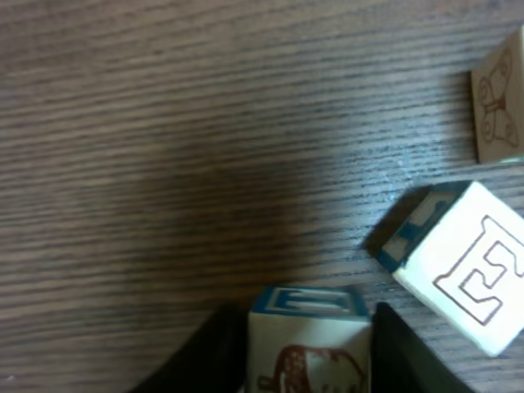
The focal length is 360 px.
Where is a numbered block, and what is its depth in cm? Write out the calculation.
Location: (309, 321)
Endpoints: (249, 340), (370, 340)
Span in the image = 370 − 249 = 121 px
True span ≈ 2.9 cm
Distance = focal length × true span / span in the image = 360 × 2.9 / 121 = 8.6 cm
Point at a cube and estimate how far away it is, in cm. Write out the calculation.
Location: (466, 255)
Endpoints: (434, 310), (515, 213)
Span in the image = √((515 − 434)² + (310 − 213)²) = 126 px
True span ≈ 3.0 cm
Distance = focal length × true span / span in the image = 360 × 3.0 / 126 = 8.6 cm
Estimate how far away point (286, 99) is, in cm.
11.8
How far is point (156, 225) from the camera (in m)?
0.120
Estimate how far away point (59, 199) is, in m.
0.122
